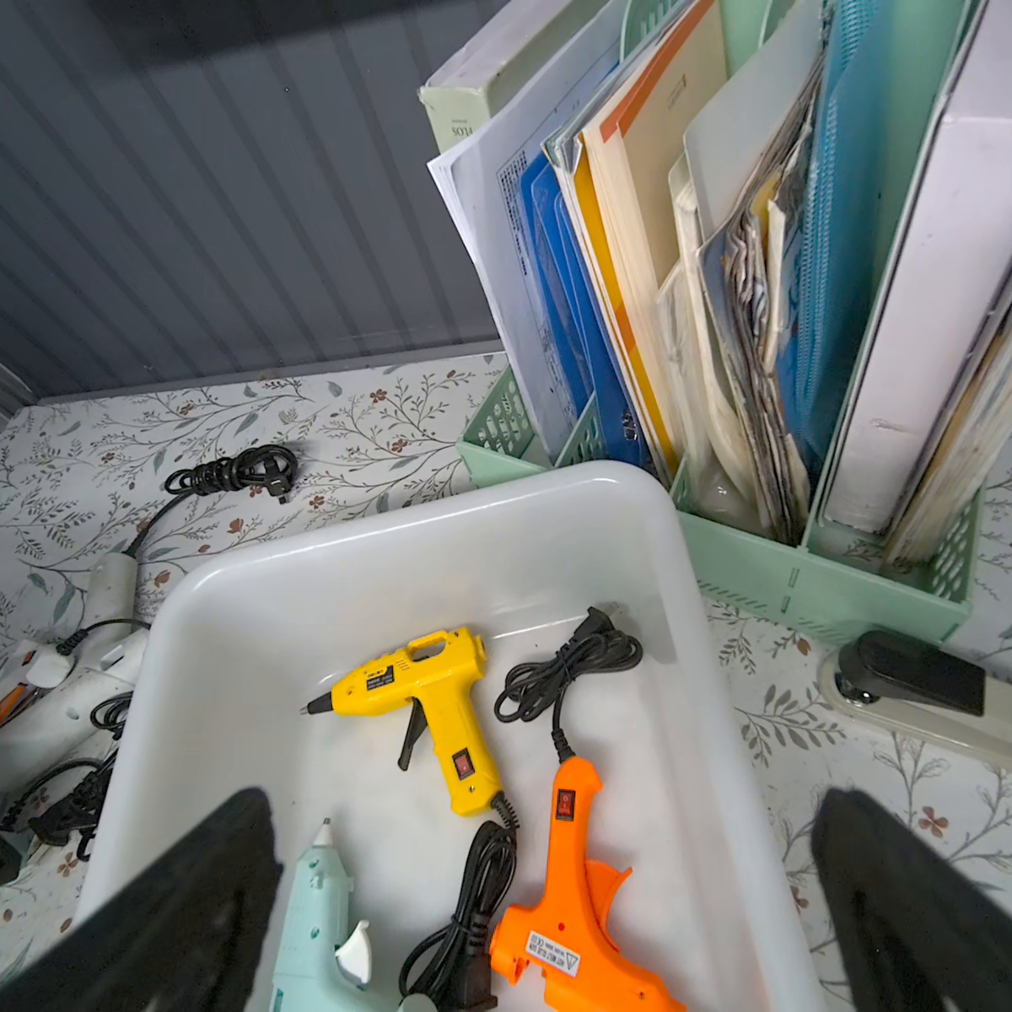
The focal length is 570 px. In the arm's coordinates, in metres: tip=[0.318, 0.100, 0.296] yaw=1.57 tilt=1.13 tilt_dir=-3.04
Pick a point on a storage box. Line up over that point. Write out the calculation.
Storage box: at (498, 560)
Going straight down, the gripper lands at: (657, 920)
Error right in the picture: about -0.080 m
Error up in the picture: about 0.176 m
Picture right, in the arm's axes = (cos(yaw), sin(yaw)) = (cos(1.57), sin(1.57)) = (0.001, 1.000)
Picture up, in the arm's axes = (-sin(yaw), cos(yaw)) = (-1.000, 0.001)
Move = error right * picture right + error up * picture up = -0.080 * (0.001, 1.000) + 0.176 * (-1.000, 0.001) = (-0.176, -0.080) m
Target = tip + move = (0.318, 0.100) + (-0.176, -0.080) = (0.142, 0.020) m
Length of the move = sqrt((-0.176)^2 + (-0.080)^2) = 0.193 m
Lined up before moving (within 0.02 m)? 0.193 >= 0.02, so no
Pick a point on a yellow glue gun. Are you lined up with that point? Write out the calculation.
Yellow glue gun: at (420, 676)
Going straight down, the gripper lands at: (657, 920)
Error right in the picture: about -0.145 m
Error up in the picture: about 0.126 m
Picture right, in the arm's axes = (cos(yaw), sin(yaw)) = (cos(1.57), sin(1.57)) = (0.001, 1.000)
Picture up, in the arm's axes = (-sin(yaw), cos(yaw)) = (-1.000, 0.001)
Move = error right * picture right + error up * picture up = -0.145 * (0.001, 1.000) + 0.126 * (-1.000, 0.001) = (-0.126, -0.145) m
Target = tip + move = (0.318, 0.100) + (-0.126, -0.145) = (0.192, -0.045) m
Length of the move = sqrt((-0.126)^2 + (-0.145)^2) = 0.192 m
Lined up (within 0.02 m)? 0.192 >= 0.02, so no
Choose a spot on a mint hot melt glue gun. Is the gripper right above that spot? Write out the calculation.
Mint hot melt glue gun: at (324, 954)
Going straight down, the gripper lands at: (657, 920)
Error right in the picture: about -0.177 m
Error up in the picture: about -0.016 m
Picture right, in the arm's axes = (cos(yaw), sin(yaw)) = (cos(1.57), sin(1.57)) = (0.001, 1.000)
Picture up, in the arm's axes = (-sin(yaw), cos(yaw)) = (-1.000, 0.001)
Move = error right * picture right + error up * picture up = -0.177 * (0.001, 1.000) + (-0.016) * (-1.000, 0.001) = (0.016, -0.177) m
Target = tip + move = (0.318, 0.100) + (0.016, -0.177) = (0.334, -0.077) m
Length of the move = sqrt(0.016^2 + (-0.177)^2) = 0.178 m
Lined up (within 0.02 m)? 0.178 >= 0.02, so no
